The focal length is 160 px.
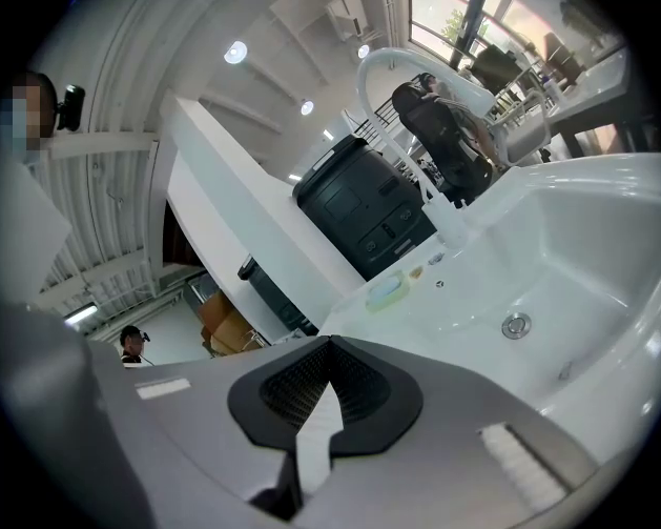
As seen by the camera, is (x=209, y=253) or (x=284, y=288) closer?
(x=284, y=288)

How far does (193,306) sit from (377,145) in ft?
16.976

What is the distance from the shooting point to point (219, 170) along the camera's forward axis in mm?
539

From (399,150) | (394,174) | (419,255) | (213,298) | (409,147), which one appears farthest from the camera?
(409,147)

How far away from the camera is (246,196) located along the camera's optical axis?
1.758 ft

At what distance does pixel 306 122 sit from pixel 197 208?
4.841 meters

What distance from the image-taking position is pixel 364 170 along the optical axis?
0.687 m

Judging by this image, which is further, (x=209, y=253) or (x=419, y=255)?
(x=209, y=253)

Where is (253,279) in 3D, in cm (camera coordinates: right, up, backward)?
(-57.3, -11.1, -112.4)

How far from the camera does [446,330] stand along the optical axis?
0.924 ft

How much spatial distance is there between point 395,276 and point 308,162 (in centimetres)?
531.8

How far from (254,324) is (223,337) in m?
0.300

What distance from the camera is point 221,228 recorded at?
1349 millimetres

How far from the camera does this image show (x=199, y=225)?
48.97 inches

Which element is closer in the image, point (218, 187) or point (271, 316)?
point (218, 187)

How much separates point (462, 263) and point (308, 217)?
700mm

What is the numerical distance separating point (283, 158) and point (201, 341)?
556.4 cm

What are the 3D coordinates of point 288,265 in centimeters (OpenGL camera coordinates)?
(-15.5, -0.4, -57.5)

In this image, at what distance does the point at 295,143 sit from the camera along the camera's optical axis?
4.352 meters

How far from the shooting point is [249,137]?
3.863 m

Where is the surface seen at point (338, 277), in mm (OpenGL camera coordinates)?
(32, -48, -605)

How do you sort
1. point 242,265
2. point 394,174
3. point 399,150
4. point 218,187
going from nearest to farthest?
point 399,150 → point 218,187 → point 394,174 → point 242,265

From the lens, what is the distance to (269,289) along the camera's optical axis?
3.585ft
